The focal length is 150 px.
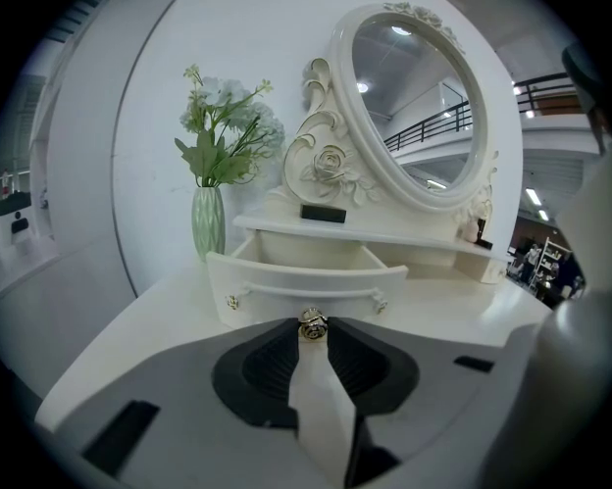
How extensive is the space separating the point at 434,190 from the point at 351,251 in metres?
0.300

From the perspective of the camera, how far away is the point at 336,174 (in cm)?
25.4

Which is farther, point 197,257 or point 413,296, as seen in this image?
point 197,257

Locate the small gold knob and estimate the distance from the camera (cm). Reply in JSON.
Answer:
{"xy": [312, 323], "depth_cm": 10.2}

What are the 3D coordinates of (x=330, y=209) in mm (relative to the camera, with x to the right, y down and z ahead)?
(34, -50, 202)

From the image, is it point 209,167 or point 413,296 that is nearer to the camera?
point 209,167

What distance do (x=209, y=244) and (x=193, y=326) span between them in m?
0.131

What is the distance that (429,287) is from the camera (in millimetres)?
237

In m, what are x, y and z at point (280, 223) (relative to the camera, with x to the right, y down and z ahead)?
(-0.030, -0.024, 0.168)

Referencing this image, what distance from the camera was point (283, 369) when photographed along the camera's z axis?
76mm

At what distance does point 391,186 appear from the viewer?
0.891ft

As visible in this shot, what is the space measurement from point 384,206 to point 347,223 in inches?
5.85

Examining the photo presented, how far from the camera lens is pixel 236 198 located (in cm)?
32.8

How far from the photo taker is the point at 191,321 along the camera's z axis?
13.0cm

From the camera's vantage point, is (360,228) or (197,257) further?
(197,257)

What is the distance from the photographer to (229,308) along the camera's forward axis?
0.121m

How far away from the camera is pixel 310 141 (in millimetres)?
248

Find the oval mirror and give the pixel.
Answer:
[416, 99]

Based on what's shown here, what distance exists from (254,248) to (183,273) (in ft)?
0.444
